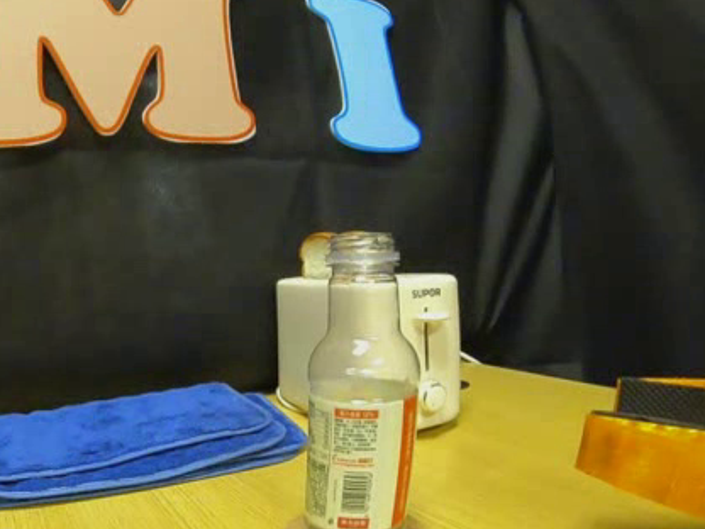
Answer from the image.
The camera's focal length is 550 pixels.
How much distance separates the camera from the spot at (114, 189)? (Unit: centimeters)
about 53.6 cm
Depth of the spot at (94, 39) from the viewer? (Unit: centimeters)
about 50.9 cm
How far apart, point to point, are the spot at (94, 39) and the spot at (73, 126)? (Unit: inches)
about 4.8 in
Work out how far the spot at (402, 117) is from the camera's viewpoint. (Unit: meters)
about 0.750 m
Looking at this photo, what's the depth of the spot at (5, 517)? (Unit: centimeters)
about 27.9 cm
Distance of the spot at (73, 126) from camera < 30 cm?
no
